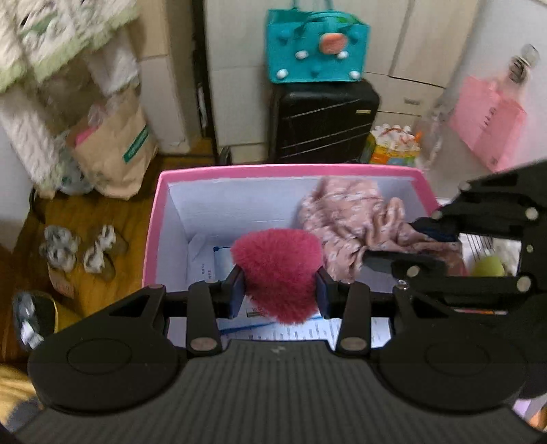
<question>What's the range from the camera to the point at (309,133)? Tell me briefly.</question>
<answer>Roughly 79.7 centimetres from the viewpoint.</answer>
<question>What's the range from the camera to the point at (287,258)? Tell me briefly.</question>
<answer>Roughly 14.8 centimetres from the viewpoint.</answer>
<question>What's the range from the camera to the point at (394,22)? Tell me briefly.</question>
<answer>Roughly 66.1 centimetres from the viewpoint.</answer>
<question>What's the range from the camera to the point at (210,207)? Tell me briefly.</question>
<answer>Roughly 20.3 centimetres from the viewpoint.</answer>
<question>What's the range from the camera to the point at (149,306)? Tell me briefly.</question>
<answer>Roughly 8.0 centimetres from the viewpoint.</answer>
<question>What's the range from the camera to the point at (381,174)? Tell me briefly.</question>
<answer>Roughly 19.0 centimetres from the viewpoint.</answer>
<question>camera to the point at (355,203) distance pls
Tell me briefly.</question>
<answer>Somewhere near 17.4 centimetres.</answer>
